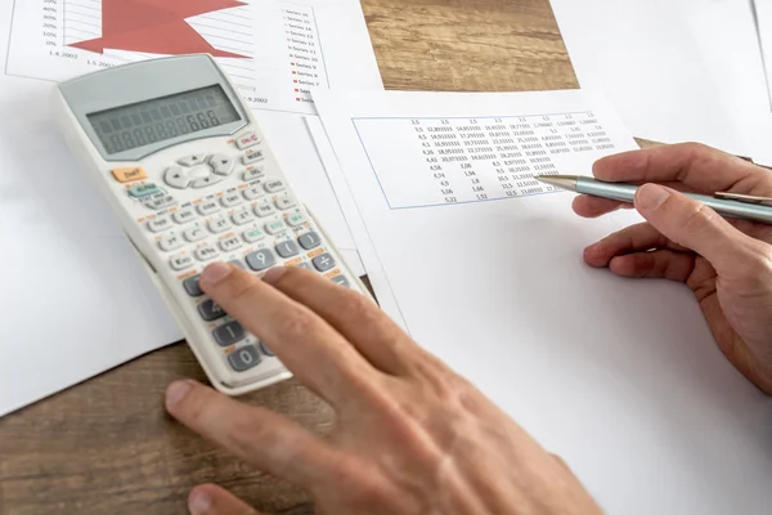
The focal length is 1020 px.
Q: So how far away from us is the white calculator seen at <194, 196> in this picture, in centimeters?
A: About 42 cm.
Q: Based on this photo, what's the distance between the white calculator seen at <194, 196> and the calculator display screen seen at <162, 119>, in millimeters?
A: roughly 39 mm
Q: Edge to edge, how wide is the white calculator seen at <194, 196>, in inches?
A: The white calculator seen at <194, 196>: about 3 in.
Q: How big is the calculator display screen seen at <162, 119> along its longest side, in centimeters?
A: Roughly 6 cm at its longest.
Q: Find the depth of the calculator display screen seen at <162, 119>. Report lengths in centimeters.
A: 43 cm, roughly.
